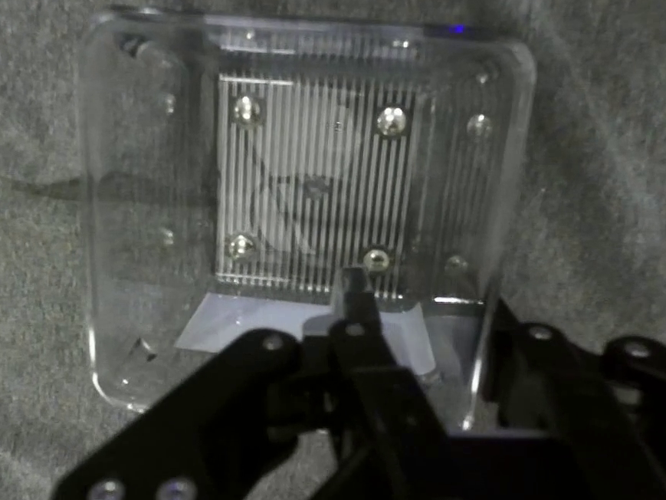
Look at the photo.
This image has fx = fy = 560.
<question>Need depth of point <18, 193> from the camera. Give it in inches. Just the number.</question>
<answer>8.6</answer>
<question>Need depth of point <226, 235> from the camera. Give it in inches. Just the number.</question>
<answer>8.6</answer>
<question>Need depth of point <616, 441> from the camera. Give it in inches. Just the number.</question>
<answer>3.4</answer>
<question>Need depth of point <365, 114> from the camera. Give it in inches. Just the number.</question>
<answer>7.8</answer>
